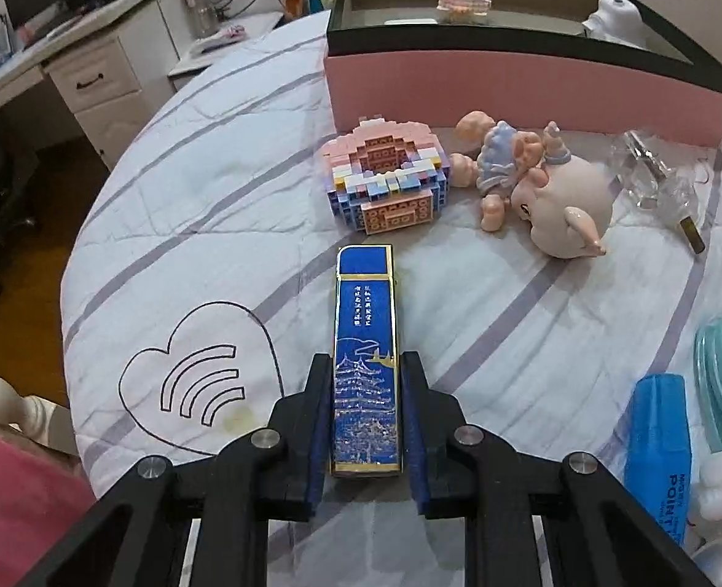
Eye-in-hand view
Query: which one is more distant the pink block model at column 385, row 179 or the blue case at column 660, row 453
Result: pink block model
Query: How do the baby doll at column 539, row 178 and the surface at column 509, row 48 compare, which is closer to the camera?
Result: baby doll at column 539, row 178
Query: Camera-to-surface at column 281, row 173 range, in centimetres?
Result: 17.5
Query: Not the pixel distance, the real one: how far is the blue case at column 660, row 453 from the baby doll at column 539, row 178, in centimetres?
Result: 10.6
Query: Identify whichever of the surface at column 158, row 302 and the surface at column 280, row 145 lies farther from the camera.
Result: surface at column 280, row 145
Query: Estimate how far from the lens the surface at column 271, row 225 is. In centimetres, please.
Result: 15.8
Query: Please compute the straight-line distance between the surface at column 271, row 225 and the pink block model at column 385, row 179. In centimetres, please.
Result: 5.3
